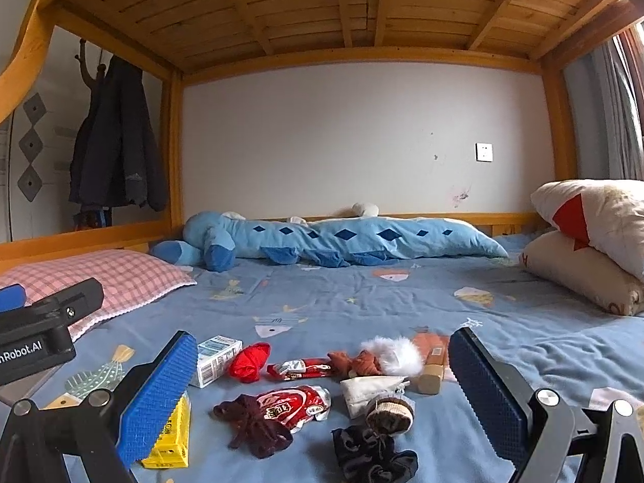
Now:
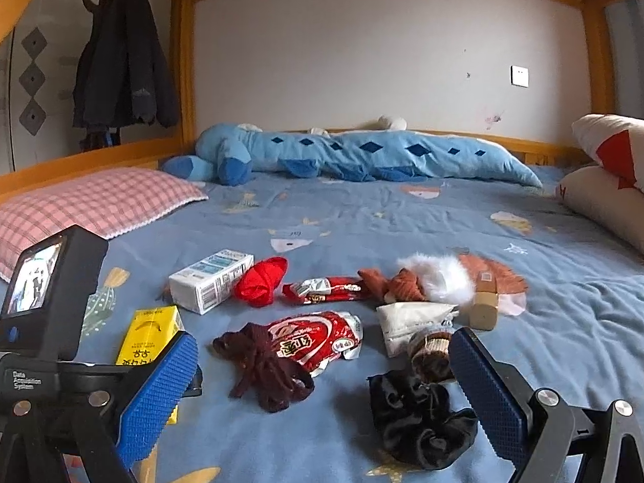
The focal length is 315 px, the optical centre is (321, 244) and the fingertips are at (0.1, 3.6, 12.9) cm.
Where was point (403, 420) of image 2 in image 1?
[357, 459]
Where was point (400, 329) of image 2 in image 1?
[359, 397]
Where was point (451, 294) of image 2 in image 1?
[402, 368]
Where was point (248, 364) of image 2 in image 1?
[242, 425]
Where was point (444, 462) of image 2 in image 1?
out of view
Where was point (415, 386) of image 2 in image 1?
[367, 436]
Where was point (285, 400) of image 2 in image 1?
[271, 448]
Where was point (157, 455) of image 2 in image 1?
out of view
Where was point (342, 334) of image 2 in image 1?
[314, 402]
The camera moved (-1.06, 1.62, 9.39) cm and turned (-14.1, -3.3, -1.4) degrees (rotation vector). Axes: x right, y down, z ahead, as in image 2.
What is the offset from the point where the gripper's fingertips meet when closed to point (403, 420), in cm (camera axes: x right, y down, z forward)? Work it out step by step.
Match in image 1: (357, 459)
Lens distortion: too large to triangulate
Depth ≈ 17.9 cm
Right of the camera ≈ 5.4 cm
Down from the camera ≈ 11.6 cm
From the fingertips = (right, down, depth) - fingertips = (5.4, 11.6, 17.9) - (0.1, 3.6, 12.9) = (5.3, 8.0, 5.0) cm
If I closed now, would that point be between the fingertips? no
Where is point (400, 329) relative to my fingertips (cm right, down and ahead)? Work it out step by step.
Match in image 1: (359, 397)
Lens distortion: noticeable, but triangulation still works here
Without the rotation = (359, 397) rotated by (14.1, 3.3, 1.4) degrees = (371, 312)
Parallax in x = 371 - 400 = -29 px
Pixels from centre = 371 - 321 = 50 px
Depth = (focal length · move right - pixels from centre · move ahead) / parallax = (315 · (-1.06) - 50 · 9.39) / (-29) = (-333.9 - 469.5) / (-29) = -803.4 / (-29) = 27.7 cm
Right of the camera ≈ 7.3 cm
Down from the camera ≈ 7.8 cm
From the fingertips = (right, down, depth) - fingertips = (7.3, 7.8, 27.7) - (0.1, 3.6, 12.9) = (7.2, 4.2, 14.8) cm
If I closed now, would that point be between the fingertips? no
